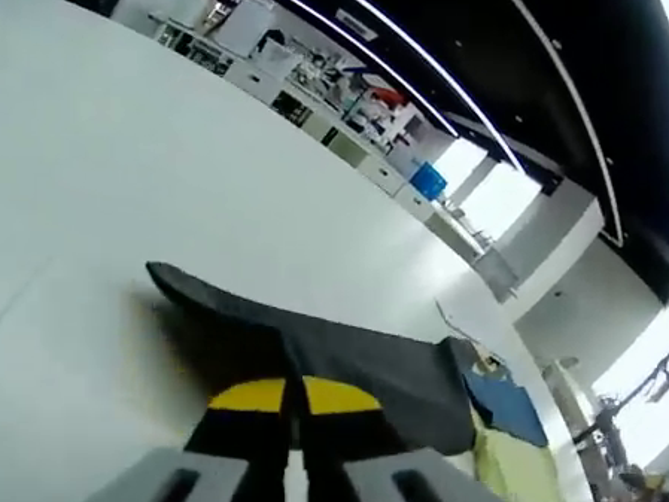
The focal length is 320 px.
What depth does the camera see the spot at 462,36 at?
3.24 m
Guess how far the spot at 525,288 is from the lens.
4.01 m
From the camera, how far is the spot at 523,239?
4.28 m
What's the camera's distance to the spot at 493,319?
0.81 m
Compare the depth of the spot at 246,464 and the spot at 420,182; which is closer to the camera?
the spot at 246,464
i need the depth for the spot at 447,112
6.71 m
